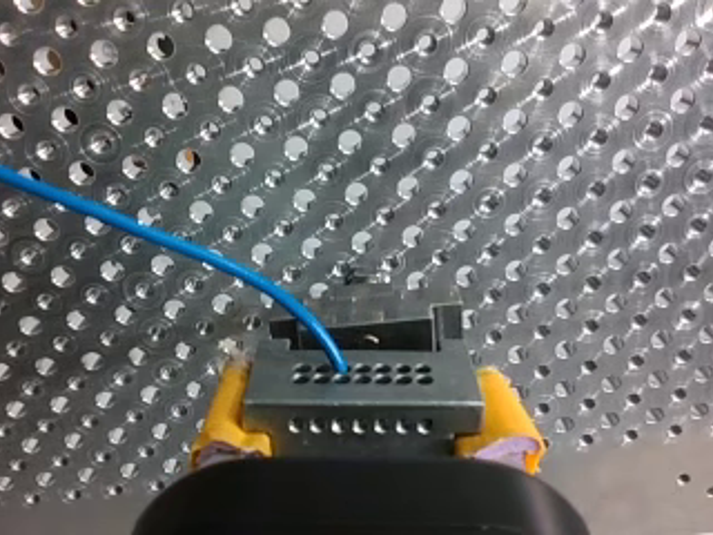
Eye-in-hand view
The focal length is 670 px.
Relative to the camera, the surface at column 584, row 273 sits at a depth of twenty-seven centimetres.
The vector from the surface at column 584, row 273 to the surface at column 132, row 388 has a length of twenty centimetres.
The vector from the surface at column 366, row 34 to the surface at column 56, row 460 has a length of twenty-three centimetres.
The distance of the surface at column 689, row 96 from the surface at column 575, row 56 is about five centimetres.
